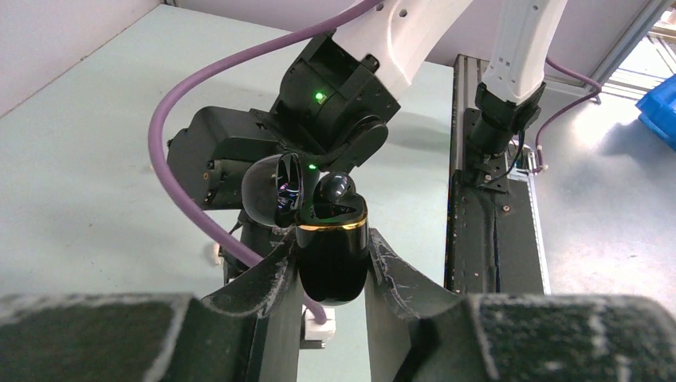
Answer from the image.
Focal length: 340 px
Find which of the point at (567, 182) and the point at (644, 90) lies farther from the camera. the point at (644, 90)
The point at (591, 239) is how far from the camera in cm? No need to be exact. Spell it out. fifty centimetres
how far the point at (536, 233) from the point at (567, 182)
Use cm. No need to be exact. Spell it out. fourteen centimetres
